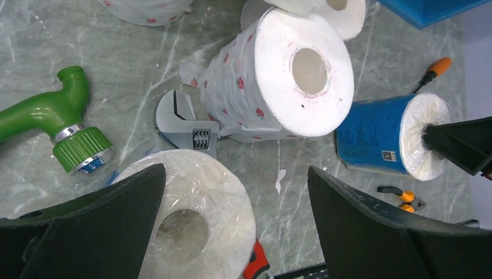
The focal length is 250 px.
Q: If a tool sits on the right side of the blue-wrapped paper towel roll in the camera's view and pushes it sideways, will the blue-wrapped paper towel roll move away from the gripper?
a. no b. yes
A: a. no
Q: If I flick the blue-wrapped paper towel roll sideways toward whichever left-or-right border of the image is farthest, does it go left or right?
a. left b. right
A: a. left
